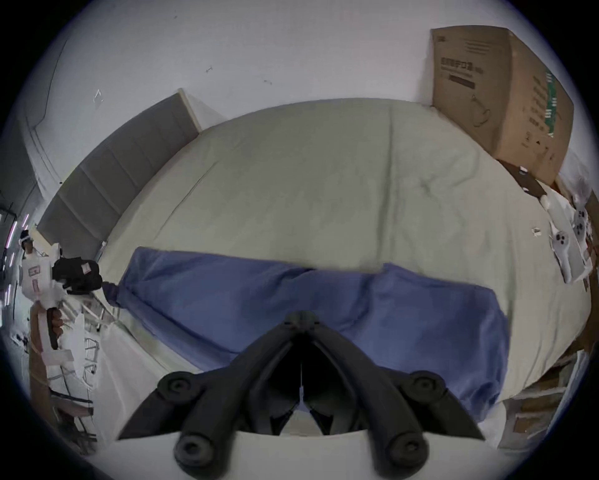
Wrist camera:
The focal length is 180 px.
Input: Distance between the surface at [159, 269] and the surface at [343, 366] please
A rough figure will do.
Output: 14 in
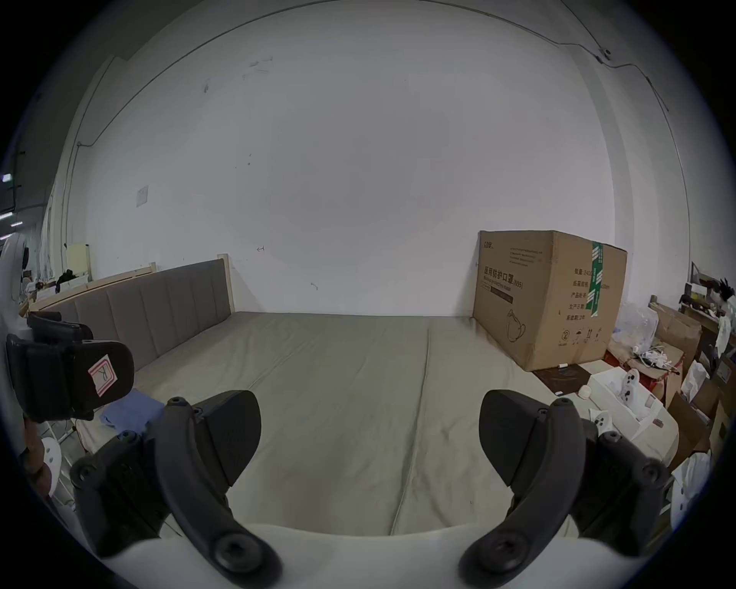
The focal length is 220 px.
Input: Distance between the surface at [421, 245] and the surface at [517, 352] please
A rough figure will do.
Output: 28 in
